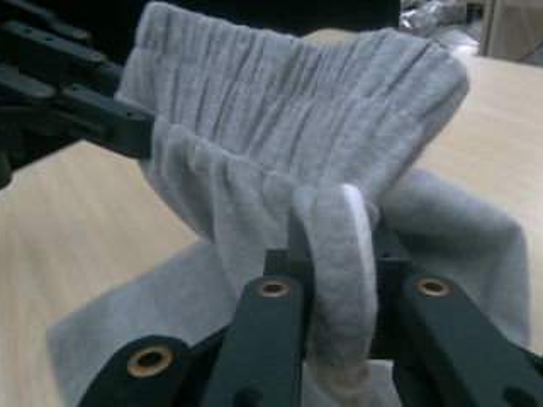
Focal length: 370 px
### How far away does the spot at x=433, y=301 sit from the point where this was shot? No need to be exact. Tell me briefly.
It's about 64 millimetres away.

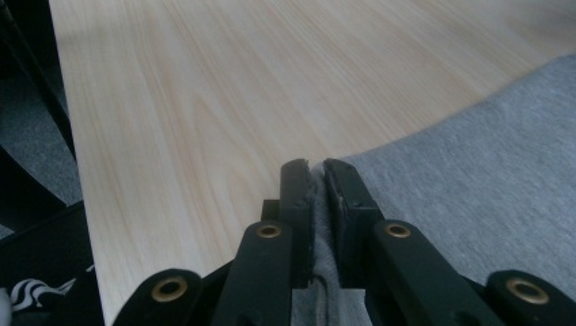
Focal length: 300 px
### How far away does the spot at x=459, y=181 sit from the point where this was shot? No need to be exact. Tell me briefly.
It's about 98 millimetres away.

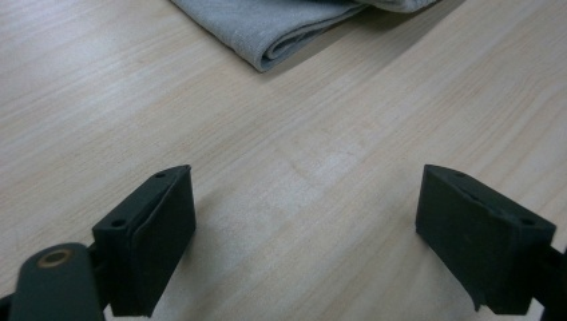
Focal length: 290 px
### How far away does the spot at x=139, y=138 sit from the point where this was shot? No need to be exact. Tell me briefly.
It's about 122 millimetres away.

